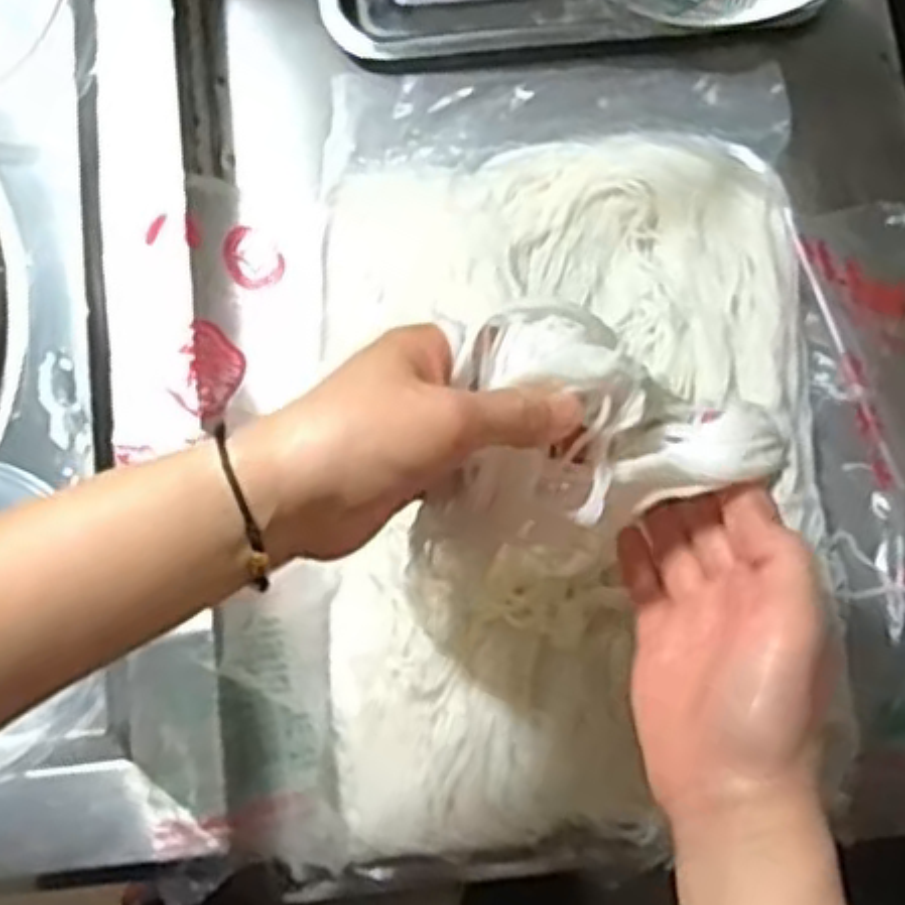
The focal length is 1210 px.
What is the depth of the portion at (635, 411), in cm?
43.9
